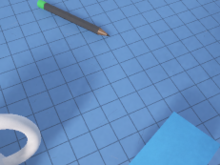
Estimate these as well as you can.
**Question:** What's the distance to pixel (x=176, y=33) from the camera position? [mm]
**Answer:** 314 mm

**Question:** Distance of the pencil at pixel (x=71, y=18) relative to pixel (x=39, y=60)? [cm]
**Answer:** 7.1 cm

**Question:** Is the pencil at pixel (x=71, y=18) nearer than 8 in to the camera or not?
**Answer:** no

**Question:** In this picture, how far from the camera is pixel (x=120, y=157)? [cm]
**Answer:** 22.0 cm

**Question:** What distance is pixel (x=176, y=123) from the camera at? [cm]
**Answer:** 19.0 cm

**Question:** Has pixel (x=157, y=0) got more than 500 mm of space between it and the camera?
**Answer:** no

